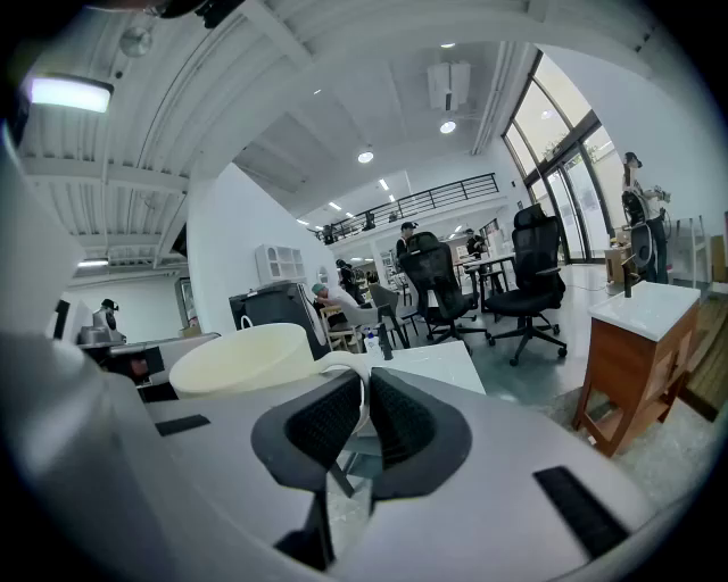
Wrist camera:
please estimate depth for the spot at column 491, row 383 0.89 m
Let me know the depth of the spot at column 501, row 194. 4.24 m
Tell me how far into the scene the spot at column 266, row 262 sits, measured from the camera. 2.68 m
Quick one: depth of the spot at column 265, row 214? 3.20 m
